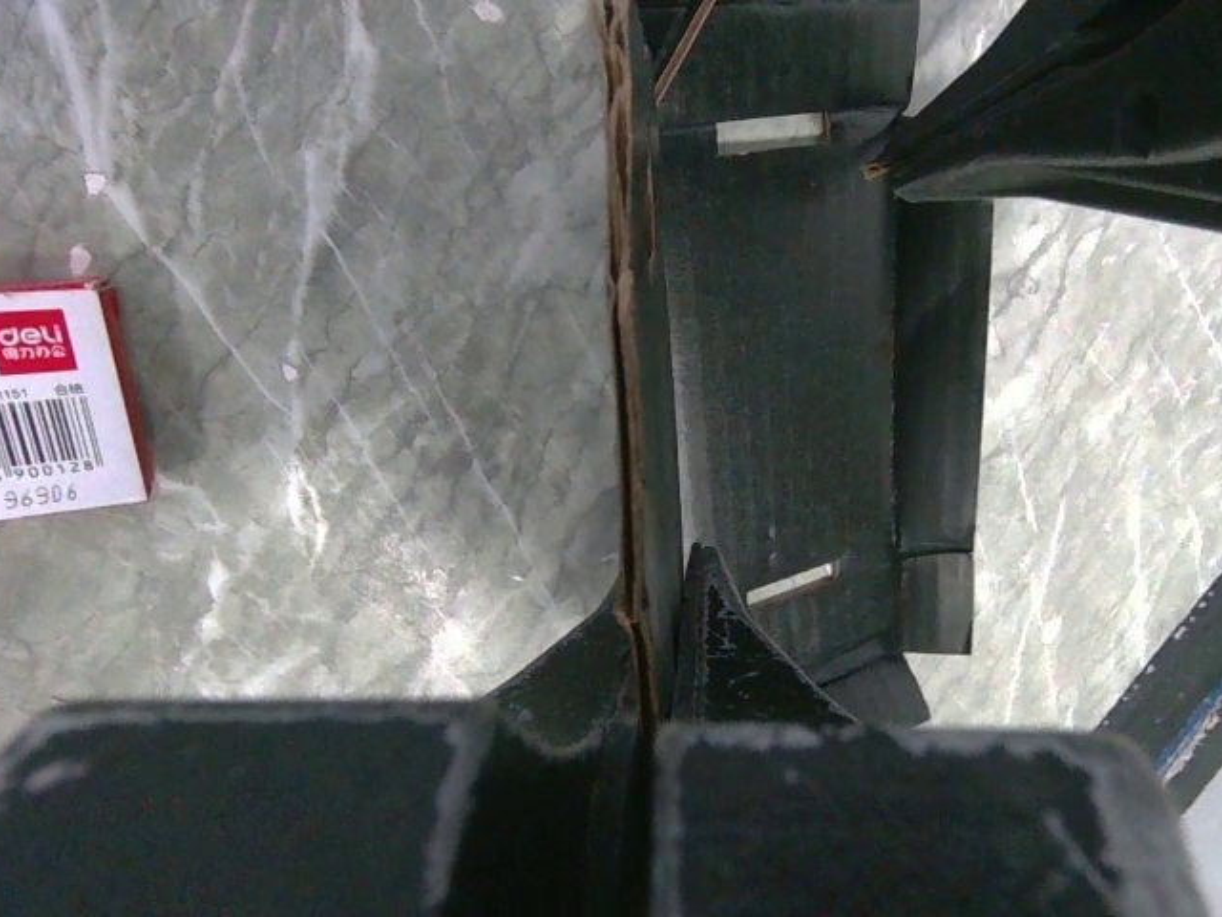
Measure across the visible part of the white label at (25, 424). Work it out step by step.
True span ≈ 3.7 cm
Opposite edges: (20, 292), (29, 513)
Span in the image = √((29 − 20)² + (513 − 292)²) = 221 px
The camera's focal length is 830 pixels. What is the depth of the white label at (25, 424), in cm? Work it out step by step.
Distance = focal length × true span ÷ span in the image = 830 × 3.7 ÷ 221 = 13.9 cm
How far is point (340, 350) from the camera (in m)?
0.164
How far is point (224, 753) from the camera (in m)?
0.033
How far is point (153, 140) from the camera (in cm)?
13.9
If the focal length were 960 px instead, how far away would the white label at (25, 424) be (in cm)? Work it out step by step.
Distance = focal length × true span ÷ span in the image = 960 × 3.7 ÷ 221 = 16.1 cm
